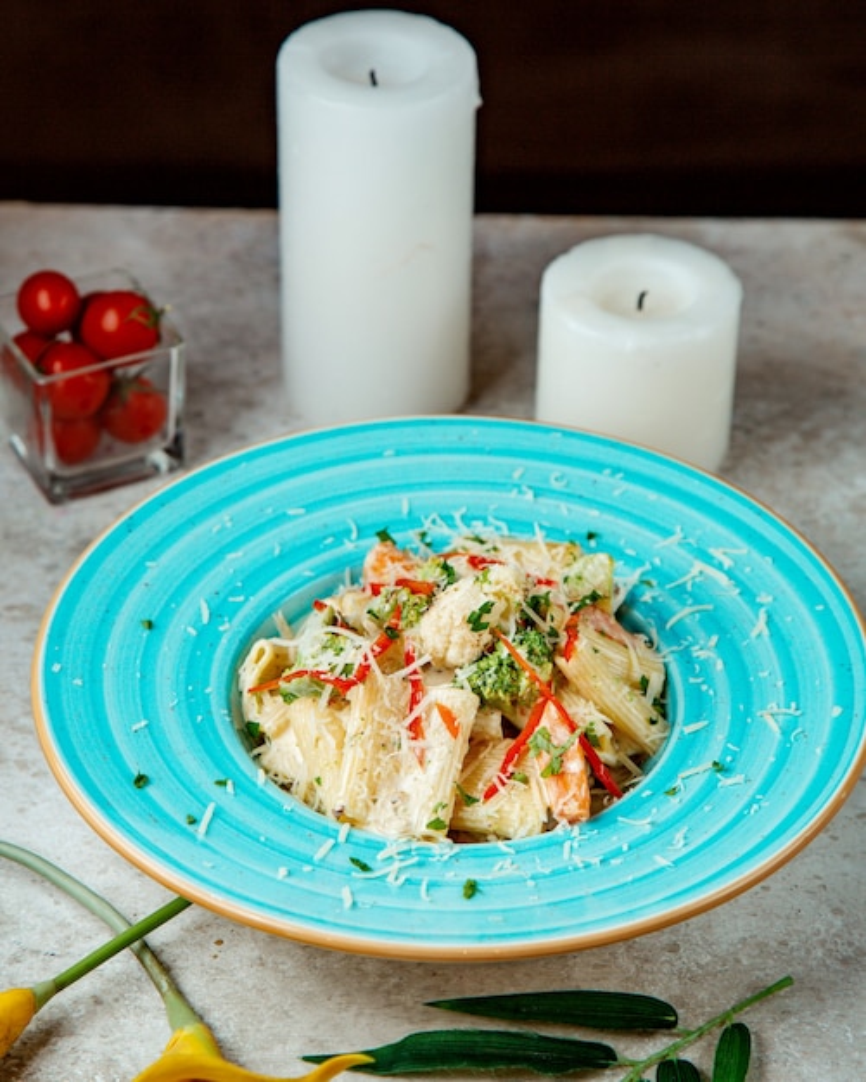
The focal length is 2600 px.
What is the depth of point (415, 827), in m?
0.835
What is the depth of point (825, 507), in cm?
107.5
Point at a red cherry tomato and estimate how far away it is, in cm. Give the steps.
Pixel: (118, 324)
Endpoints: (78, 327), (158, 320)
Span in the image = sqrt((158 - 78)^2 + (327 - 320)^2) = 80 px
Physical span ≈ 3.2 cm
Depth = focal length * physical span / span in the image = 2600 * 3.2 / 80 = 104.0 cm
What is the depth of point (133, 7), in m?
1.428
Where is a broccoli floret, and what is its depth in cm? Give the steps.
Pixel: (509, 673)
Endpoints: (477, 695), (548, 643)
Span in the image = sqrt((548 - 477)^2 + (695 - 643)^2) = 88 px
Physical span ≈ 2.9 cm
Depth = focal length * physical span / span in the image = 2600 * 2.9 / 88 = 85.7 cm
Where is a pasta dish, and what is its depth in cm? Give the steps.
Pixel: (460, 693)
Endpoints: (242, 711), (664, 673)
Span in the image = sqrt((664 - 242)^2 + (711 - 673)^2) = 424 px
Physical span ≈ 14.2 cm
Depth = focal length * physical span / span in the image = 2600 * 14.2 / 424 = 87.1 cm
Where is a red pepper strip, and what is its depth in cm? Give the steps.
Pixel: (564, 716)
Endpoints: (496, 630), (621, 795)
Span in the image = sqrt((621 - 496)^2 + (795 - 630)^2) = 207 px
Physical span ≈ 6.9 cm
Depth = focal length * physical span / span in the image = 2600 * 6.9 / 207 = 86.7 cm
